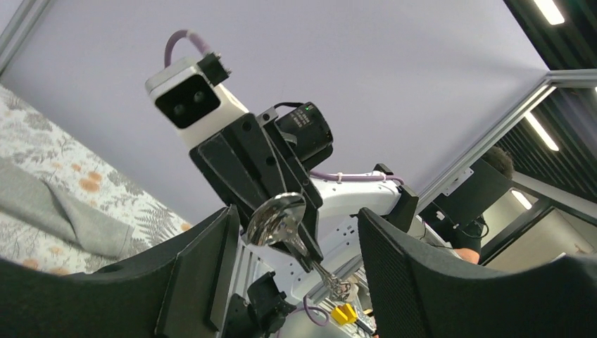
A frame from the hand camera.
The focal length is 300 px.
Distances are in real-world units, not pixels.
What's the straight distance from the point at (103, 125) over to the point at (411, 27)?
82.5 cm.
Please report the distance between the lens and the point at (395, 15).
75.4 cm.
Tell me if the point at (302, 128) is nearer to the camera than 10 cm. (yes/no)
No.
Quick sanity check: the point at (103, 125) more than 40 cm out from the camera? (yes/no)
Yes.
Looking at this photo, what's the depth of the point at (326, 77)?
78.4 cm.
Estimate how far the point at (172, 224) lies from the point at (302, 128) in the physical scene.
53.8 cm.
